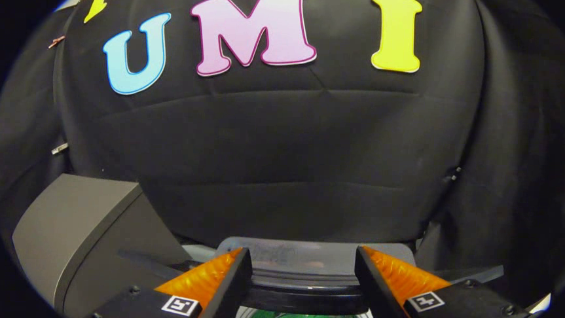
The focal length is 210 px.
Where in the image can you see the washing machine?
[304, 311]

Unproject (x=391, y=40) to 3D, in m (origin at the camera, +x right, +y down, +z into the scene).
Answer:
(0.314, -0.415, 0.469)

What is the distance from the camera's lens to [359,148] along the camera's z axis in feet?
2.146

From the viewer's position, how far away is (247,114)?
630 mm

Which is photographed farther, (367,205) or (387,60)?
(367,205)

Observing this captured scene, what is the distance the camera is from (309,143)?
66.2 cm

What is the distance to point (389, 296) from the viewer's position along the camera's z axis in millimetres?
69

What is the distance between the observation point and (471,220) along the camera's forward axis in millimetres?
513

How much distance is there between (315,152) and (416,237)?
0.813 metres

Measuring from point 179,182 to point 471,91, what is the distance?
121.8 cm

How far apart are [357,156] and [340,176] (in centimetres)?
10.1

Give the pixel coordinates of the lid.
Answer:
[298, 256]

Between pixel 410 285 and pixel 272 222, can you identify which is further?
pixel 272 222

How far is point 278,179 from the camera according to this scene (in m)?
0.741

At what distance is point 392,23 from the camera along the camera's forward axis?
43.7 centimetres

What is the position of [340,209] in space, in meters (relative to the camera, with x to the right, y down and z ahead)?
(0.228, 0.228, 0.792)

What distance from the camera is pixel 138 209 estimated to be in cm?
25.9

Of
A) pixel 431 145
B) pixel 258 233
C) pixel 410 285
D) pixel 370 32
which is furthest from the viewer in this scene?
pixel 258 233

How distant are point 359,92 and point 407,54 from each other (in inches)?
8.87

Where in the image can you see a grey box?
(69, 231)
